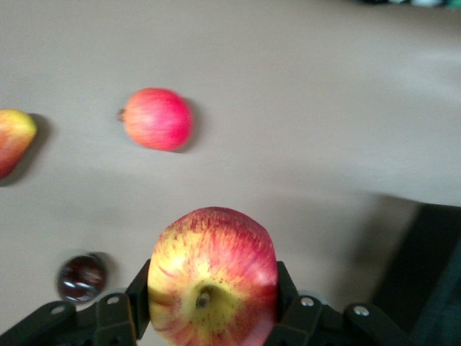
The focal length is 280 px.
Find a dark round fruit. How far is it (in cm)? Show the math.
Position in the image: (82, 277)
Edges: (82, 255), (82, 303)
Apparent size = 303 - 255 = 48 px
Actual size ≈ 5.7 cm
Distance from the camera = focal length × actual size / apparent size = 280 × 5.7 / 48 = 33.2 cm
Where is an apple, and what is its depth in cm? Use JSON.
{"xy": [212, 277], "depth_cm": 12.8}
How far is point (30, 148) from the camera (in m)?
0.38
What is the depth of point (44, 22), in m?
0.37
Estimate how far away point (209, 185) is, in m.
0.38
